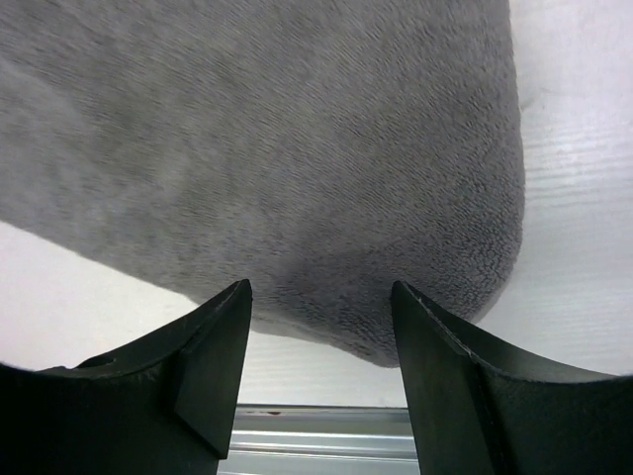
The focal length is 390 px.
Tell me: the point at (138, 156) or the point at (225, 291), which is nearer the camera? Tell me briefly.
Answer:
Going with the point at (225, 291).
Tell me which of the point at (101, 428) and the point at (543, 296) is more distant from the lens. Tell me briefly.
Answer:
The point at (543, 296) is deeper.
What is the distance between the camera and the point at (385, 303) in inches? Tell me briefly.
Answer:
It's about 7.3 inches away.
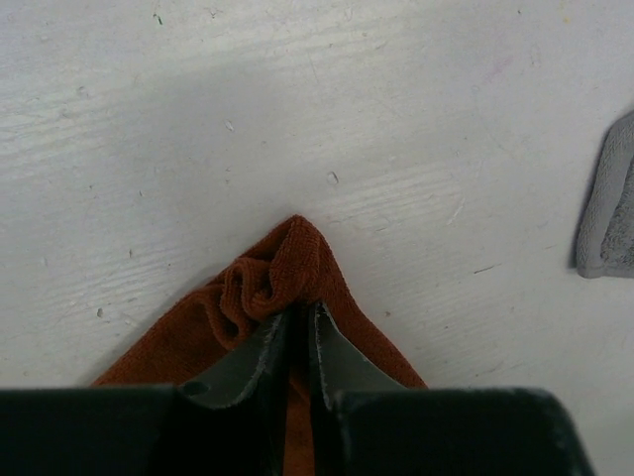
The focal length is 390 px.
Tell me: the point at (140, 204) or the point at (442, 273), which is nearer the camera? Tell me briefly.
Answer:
Going with the point at (140, 204).
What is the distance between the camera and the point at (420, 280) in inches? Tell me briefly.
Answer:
It's about 6.7 inches away.
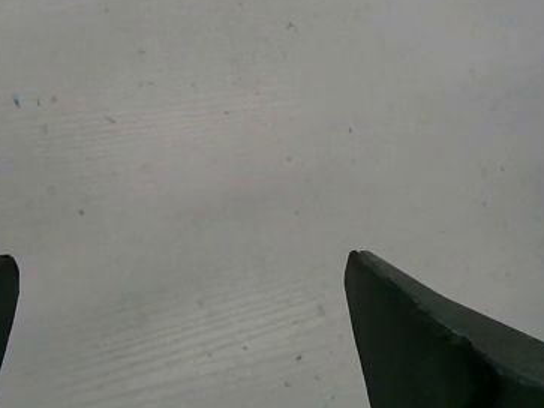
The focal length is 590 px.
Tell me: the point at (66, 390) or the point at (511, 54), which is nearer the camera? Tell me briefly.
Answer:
Going with the point at (66, 390).
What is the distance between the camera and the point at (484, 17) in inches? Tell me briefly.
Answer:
It's about 15.5 inches away.
